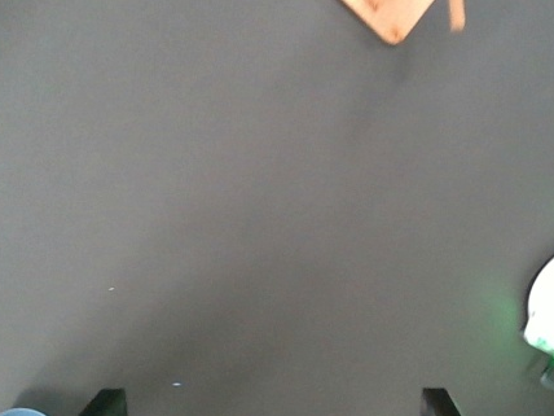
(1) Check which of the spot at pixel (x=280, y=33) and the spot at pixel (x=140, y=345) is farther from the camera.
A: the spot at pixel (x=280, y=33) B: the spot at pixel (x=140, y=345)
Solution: B
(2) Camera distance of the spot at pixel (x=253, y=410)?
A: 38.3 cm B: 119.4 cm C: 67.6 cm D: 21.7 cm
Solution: C
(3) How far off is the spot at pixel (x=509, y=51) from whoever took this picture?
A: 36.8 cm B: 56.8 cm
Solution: B
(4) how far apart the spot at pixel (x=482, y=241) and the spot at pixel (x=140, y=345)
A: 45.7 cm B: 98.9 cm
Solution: A
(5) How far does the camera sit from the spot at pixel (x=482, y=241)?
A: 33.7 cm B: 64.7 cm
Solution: B
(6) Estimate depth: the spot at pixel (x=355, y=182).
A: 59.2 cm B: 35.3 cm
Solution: A
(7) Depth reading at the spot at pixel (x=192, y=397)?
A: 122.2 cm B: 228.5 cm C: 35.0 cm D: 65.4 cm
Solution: D
